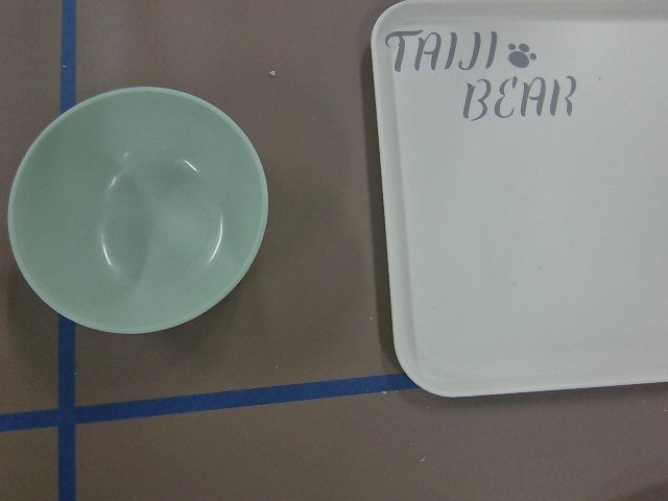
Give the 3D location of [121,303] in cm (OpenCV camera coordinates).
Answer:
(-11.9, 2.8, 27.2)

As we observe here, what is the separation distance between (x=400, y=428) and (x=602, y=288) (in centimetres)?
15.9

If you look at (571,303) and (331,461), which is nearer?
(331,461)

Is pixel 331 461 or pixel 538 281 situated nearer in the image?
pixel 331 461

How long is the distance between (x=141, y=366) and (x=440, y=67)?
278 mm

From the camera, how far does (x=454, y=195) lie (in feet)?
1.05

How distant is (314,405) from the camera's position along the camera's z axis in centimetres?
29.3

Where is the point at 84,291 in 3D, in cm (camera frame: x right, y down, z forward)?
(-13.7, 2.1, 26.5)

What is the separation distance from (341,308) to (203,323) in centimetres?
8.6

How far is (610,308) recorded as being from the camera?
31.1cm

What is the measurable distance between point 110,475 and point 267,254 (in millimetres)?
158

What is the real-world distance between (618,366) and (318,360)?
0.618 ft

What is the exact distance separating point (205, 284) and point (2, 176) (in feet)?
0.52

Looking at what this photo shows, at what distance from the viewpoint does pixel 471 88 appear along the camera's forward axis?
33.5 centimetres

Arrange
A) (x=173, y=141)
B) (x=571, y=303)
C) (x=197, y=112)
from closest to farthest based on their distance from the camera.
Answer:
(x=197, y=112), (x=173, y=141), (x=571, y=303)

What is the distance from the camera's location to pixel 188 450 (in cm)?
28.6

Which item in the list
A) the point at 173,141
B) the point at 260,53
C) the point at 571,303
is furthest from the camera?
the point at 260,53

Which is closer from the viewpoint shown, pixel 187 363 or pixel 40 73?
pixel 187 363

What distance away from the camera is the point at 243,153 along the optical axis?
0.27 m

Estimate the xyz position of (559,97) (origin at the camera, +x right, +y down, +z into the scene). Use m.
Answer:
(0.157, -0.108, 0.337)

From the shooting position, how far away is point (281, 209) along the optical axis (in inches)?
12.37

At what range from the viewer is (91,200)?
289 millimetres

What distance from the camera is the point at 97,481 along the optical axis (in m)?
0.28
